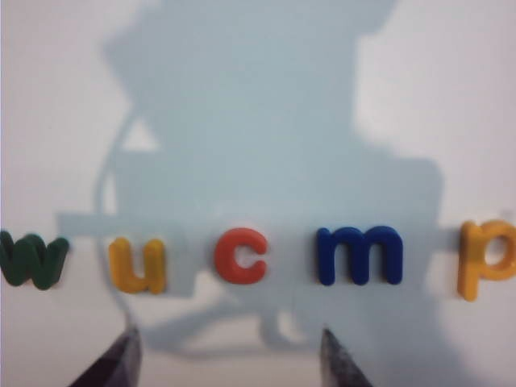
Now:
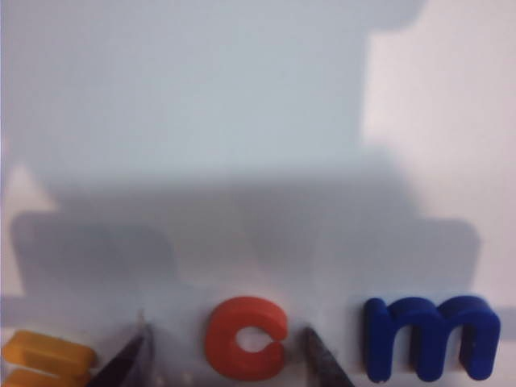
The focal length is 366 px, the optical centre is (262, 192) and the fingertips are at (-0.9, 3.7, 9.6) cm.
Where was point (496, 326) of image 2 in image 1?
[399, 242]
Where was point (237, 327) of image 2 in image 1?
[235, 244]
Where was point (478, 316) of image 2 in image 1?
[386, 234]
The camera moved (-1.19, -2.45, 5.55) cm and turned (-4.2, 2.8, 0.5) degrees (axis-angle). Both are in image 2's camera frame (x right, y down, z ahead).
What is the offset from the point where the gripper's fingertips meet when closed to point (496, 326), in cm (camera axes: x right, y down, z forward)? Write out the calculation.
Same point in image 1: (399, 242)
Lens distortion: small
With the camera's turn undone = (399, 242) rotated by (4.2, -2.8, -0.5) degrees = (378, 213)
Parallax in x = 378 - 496 = -118 px
Pixels from centre = 378 - 262 = 116 px
Depth = (focal length * move right - pixels from centre * move ahead) / parallax = (366 * (-1.19) - 116 * 5.55) / (-118) = (-435.54 - 643.8) / (-118) = -1079.34 / (-118) = 9.1 cm
Right of the camera = (x - centre x) * depth / focal length = (496 - 262) * 9.1 / 366 = 5.8 cm
Down from the camera = (y - centre y) * depth / focal length = (326 - 192) * 9.1 / 366 = 3.3 cm
Offset = (right, down, depth) - fingertips = (5.8, 3.3, 9.1) - (-0.9, 3.7, 9.6) = (6.7, -0.4, -0.5) cm
Between the fingers? no
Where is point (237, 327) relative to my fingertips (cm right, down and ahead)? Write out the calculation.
Same point in image 1: (235, 244)
Lens distortion: small
With the camera's turn undone = (235, 244) rotated by (4.2, -2.8, -0.5) degrees = (218, 217)
Parallax in y = 217 - 327 = -110 px
Pixels from centre = 217 - 192 = 25 px
Depth = (focal length * move down - pixels from centre * move ahead) / parallax = (366 * (-2.45) - 25 * 5.55) / (-110) = (-896.7 - 138.75) / (-110) = -1035.45 / (-110) = 9.4 cm
Right of the camera = (x - centre x) * depth / focal length = (237 - 262) * 9.4 / 366 = -0.6 cm
Down from the camera = (y - centre y) * depth / focal length = (327 - 192) * 9.4 / 366 = 3.5 cm
Offset = (right, down, depth) - fingertips = (-0.6, 3.5, 9.4) - (-0.9, 3.7, 9.6) = (0.3, -0.2, -0.2) cm
Between the fingers? yes
